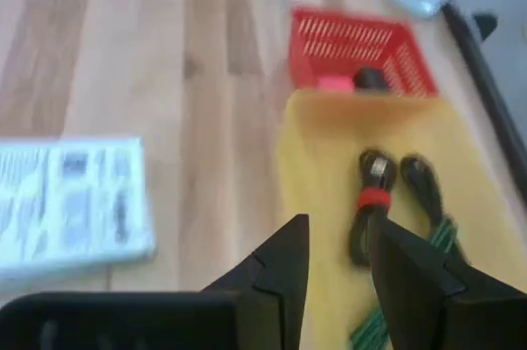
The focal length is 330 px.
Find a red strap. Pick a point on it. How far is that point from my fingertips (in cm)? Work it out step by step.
Where the fingertips would meet: at (340, 226), depth ≈ 10.9 cm
Red strap: at (373, 197), depth ≈ 29.8 cm
Ahead = object depth − fingertip depth = 29.8 − 10.9 = 18.9 cm
Right of the fingertips ≈ 4.8 cm
Down from the fingertips ≈ 0.6 cm
Straight-line distance = √(ahead² + right² + down²) = √(18.9² + 4.8² + 0.6²) = 19.5 cm
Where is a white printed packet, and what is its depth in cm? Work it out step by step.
Pixel: (67, 220)
Opposite edges: (66, 141), (69, 271)
Apparent size = √((69 − 66)² + (271 − 141)²) = 130 px
True size ≈ 8.7 cm
Distance = focal length × true size ÷ apparent size = 330 × 8.7 ÷ 130 = 22.1 cm
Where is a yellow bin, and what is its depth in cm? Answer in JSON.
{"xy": [337, 122], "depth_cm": 33.2}
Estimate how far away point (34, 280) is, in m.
0.201
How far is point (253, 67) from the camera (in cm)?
35.4
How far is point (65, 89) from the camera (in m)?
0.272
